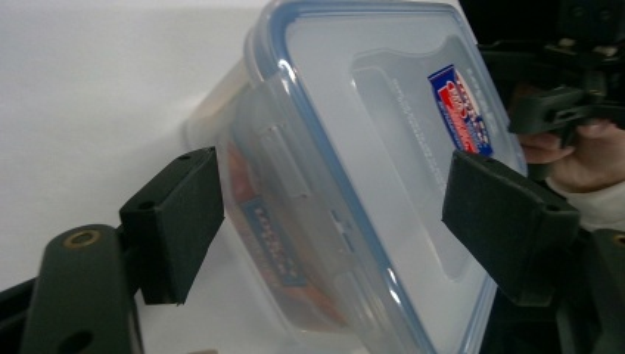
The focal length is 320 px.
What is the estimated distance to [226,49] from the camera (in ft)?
0.50

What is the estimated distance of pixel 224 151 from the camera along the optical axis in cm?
9.9

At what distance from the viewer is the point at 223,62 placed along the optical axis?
0.15m

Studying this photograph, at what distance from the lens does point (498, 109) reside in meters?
0.20

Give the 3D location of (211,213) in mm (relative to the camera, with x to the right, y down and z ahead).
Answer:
(-30, 11, 95)

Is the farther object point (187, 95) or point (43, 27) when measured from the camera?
point (187, 95)

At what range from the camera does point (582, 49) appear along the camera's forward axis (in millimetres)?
232

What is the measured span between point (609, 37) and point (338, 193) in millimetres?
261

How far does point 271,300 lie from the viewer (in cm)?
13.1

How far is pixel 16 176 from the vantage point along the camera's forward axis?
3.47 inches

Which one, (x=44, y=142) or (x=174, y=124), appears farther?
(x=174, y=124)

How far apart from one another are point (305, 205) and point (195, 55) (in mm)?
93

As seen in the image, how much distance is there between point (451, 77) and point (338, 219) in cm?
11.4

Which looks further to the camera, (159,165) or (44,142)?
(159,165)

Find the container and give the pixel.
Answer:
[382,133]

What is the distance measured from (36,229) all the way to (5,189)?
13 millimetres

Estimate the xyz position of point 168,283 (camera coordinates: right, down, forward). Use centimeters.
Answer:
(-3.2, 2.3, 7.0)

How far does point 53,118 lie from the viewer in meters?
0.10
